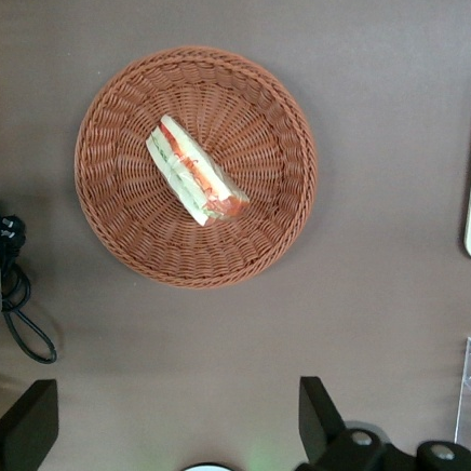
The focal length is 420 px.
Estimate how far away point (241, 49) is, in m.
0.52
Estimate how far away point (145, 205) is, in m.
0.56
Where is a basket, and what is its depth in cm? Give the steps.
Pixel: (112, 212)
Opposite edges: (75, 167), (317, 167)
Apparent size = 317 - 75 = 242 px
Actual size ~ 29.1 cm
Depth = focal length * actual size / apparent size = 420 * 29.1 / 242 = 50.5 cm
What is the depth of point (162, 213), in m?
0.56
